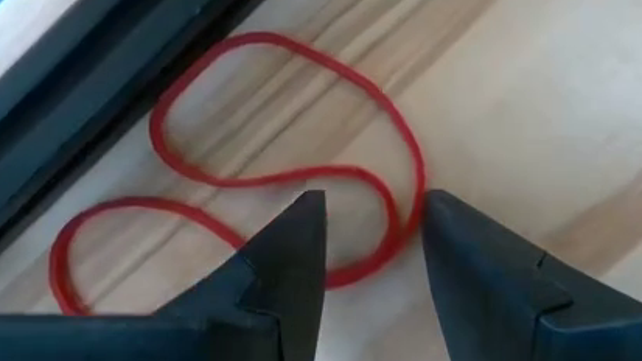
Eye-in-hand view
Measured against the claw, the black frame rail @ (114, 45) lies left.
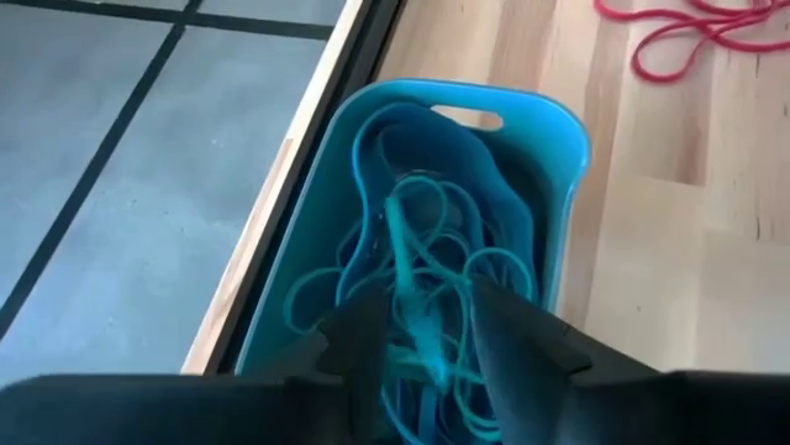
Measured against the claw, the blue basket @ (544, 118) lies right.
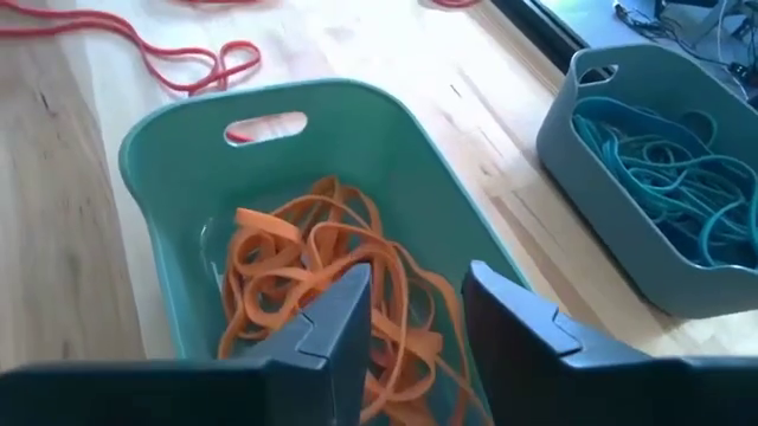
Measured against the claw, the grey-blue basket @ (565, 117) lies right.
